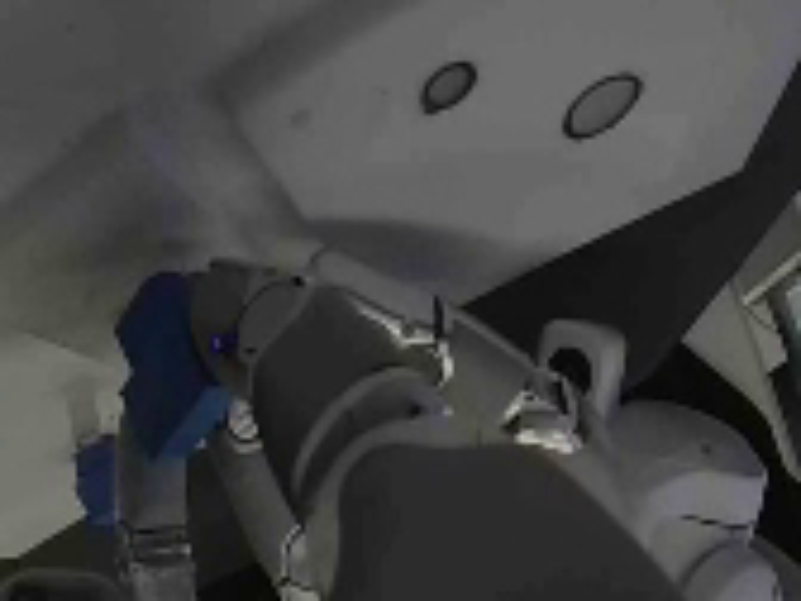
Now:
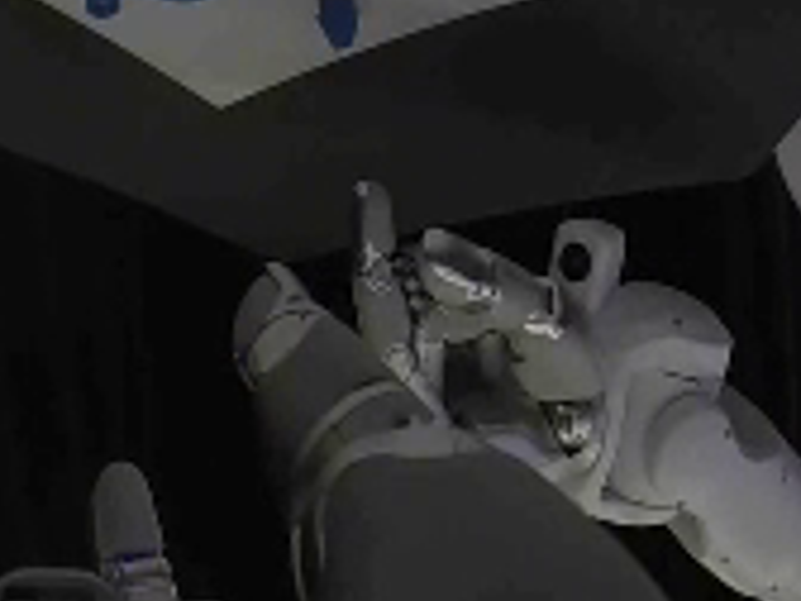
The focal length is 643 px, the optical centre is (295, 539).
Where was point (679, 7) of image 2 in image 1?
[546, 297]
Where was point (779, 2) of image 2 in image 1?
[668, 242]
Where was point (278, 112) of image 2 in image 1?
[88, 540]
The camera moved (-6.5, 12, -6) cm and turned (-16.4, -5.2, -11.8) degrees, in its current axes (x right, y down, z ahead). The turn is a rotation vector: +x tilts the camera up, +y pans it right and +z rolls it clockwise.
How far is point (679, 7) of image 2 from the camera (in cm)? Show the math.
In image 1: (546, 297)
Lens distortion: too large to triangulate
Depth ≈ 29.4 cm
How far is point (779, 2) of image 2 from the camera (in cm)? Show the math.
In image 1: (668, 242)
Lens distortion: too large to triangulate
Depth ≈ 27.1 cm
